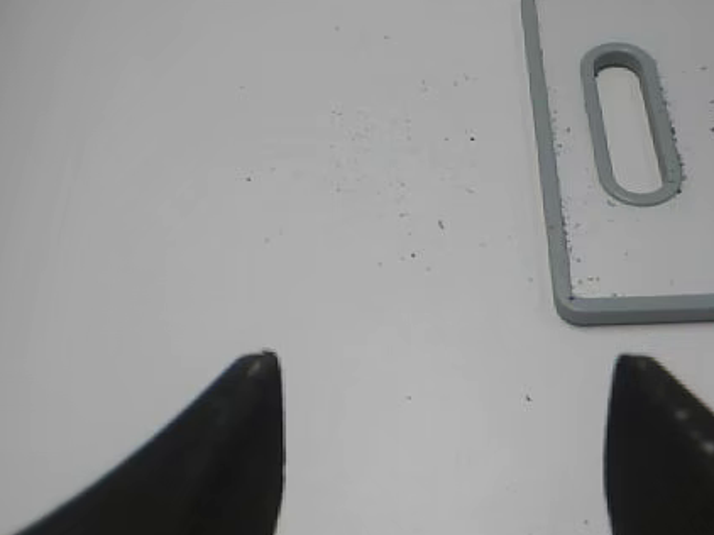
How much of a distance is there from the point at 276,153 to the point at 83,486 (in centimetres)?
18.5

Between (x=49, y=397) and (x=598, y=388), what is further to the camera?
(x=49, y=397)

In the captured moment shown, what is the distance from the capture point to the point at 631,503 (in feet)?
0.351

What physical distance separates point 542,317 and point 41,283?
0.242 metres

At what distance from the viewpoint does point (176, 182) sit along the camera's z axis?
44.7 cm

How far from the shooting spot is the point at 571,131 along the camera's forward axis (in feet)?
1.383

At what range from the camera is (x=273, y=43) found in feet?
1.632

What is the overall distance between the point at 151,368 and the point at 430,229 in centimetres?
14.3

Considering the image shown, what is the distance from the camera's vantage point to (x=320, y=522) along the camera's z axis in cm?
33.9

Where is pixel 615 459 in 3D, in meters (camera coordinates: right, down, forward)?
(0.035, 0.026, 0.114)

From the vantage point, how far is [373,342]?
378mm

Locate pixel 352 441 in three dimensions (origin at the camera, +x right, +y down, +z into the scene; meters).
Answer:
(-0.001, 0.072, 0.355)

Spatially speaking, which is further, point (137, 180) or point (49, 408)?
point (137, 180)

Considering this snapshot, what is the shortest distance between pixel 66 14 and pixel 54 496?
315 millimetres

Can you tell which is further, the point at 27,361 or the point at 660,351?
the point at 27,361

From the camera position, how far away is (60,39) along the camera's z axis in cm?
52.6

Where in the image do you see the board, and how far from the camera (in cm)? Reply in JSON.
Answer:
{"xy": [560, 154], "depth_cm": 41.3}

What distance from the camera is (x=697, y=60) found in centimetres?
43.5
